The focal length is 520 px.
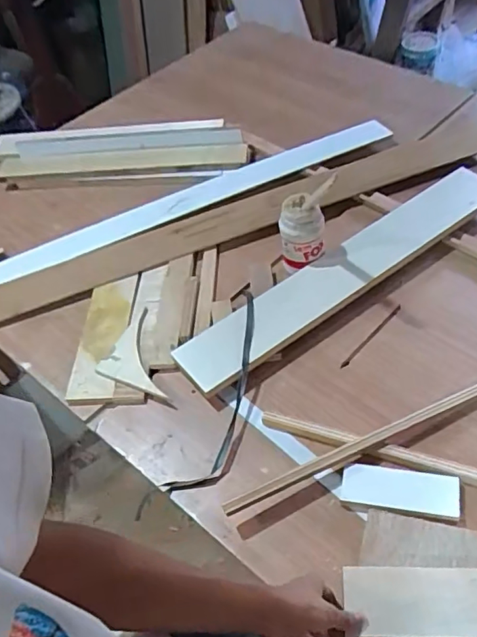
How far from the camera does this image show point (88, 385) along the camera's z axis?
0.893 m

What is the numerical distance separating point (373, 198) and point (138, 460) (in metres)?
0.697

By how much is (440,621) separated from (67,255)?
93.6 cm

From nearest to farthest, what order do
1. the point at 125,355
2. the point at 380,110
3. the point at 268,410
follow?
the point at 268,410 < the point at 125,355 < the point at 380,110

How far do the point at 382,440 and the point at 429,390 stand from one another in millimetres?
127

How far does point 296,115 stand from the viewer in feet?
4.700

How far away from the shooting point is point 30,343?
99.1 centimetres

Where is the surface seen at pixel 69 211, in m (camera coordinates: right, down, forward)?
(-0.362, -0.217, 1.247)

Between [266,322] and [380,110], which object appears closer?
[266,322]

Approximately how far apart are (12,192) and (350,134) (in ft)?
2.478

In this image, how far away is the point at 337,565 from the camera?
62.9 cm

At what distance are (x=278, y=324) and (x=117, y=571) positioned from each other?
1.774ft

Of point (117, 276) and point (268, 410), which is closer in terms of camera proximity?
point (268, 410)

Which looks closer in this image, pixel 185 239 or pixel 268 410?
pixel 268 410

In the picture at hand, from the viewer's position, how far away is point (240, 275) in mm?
1021

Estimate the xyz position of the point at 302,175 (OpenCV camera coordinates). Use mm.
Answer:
(143, -291, 1169)

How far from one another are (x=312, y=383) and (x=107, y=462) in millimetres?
1035

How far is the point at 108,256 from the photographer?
108.0 cm

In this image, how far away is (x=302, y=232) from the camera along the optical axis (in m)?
0.931

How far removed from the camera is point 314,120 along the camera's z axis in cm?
142.9

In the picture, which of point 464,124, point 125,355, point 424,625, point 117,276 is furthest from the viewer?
point 464,124

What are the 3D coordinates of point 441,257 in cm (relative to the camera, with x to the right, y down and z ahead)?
(38.1, -10.6, 96.6)

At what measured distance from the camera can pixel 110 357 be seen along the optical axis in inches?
35.52
